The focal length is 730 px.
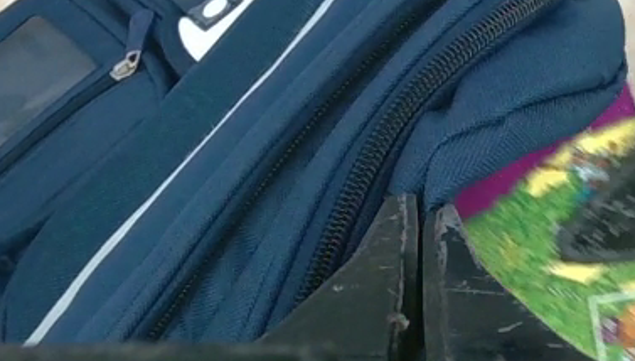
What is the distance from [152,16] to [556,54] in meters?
0.237

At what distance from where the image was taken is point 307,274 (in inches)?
9.98

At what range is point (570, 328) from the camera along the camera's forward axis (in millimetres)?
263

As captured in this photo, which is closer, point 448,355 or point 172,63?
point 448,355

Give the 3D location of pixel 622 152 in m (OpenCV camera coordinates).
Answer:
(0.117, -0.010, 0.266)

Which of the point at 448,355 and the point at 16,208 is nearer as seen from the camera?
the point at 448,355

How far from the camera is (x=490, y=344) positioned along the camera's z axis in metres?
0.077

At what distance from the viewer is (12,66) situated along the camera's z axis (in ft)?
1.372

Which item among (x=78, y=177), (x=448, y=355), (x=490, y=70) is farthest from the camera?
(x=78, y=177)

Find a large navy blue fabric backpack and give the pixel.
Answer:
(199, 110)

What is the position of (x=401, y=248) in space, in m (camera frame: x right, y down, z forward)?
(0.013, 0.010, 0.111)

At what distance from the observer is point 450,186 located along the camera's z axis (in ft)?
0.831

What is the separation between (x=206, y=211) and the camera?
25.6cm

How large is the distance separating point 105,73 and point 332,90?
19.4 centimetres

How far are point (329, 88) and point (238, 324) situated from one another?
8.5 centimetres

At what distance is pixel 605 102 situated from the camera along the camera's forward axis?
0.865 ft

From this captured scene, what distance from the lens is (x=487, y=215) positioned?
27.6cm

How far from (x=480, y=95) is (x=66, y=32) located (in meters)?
0.260
